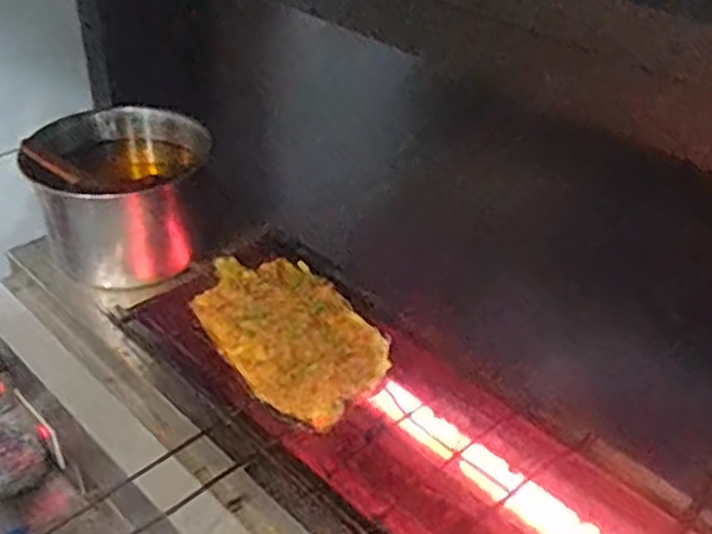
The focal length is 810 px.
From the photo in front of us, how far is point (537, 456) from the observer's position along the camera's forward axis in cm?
73.8

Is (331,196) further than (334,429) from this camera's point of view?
Yes

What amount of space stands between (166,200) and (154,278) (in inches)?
3.45

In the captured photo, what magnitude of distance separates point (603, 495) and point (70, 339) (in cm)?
54.2

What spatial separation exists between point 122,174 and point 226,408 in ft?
1.086

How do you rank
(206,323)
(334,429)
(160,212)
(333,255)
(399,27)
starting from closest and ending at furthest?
(334,429) < (206,323) < (160,212) < (399,27) < (333,255)

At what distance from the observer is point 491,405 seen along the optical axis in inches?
30.57

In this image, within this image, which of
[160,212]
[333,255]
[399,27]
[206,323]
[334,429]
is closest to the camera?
[334,429]

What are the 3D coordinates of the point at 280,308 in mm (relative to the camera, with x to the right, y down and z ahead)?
(-71, 40, 770)

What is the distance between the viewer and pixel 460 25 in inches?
44.40

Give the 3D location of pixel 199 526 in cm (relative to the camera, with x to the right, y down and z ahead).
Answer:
(-12.7, 21.0, 65.8)

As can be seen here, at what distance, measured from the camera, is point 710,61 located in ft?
3.577

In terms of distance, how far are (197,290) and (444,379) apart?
0.846 ft

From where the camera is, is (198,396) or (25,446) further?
(25,446)

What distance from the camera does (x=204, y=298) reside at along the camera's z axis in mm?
787

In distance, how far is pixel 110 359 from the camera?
2.589 ft

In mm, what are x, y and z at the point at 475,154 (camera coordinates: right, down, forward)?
(191, -180, 1291)

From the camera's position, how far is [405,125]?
1.285m

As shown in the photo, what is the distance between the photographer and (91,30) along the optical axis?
1.354m

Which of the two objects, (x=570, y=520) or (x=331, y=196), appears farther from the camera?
(x=331, y=196)

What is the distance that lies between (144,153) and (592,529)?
606 mm

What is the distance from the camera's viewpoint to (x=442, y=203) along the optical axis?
1.324m

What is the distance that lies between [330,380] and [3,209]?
75.0cm
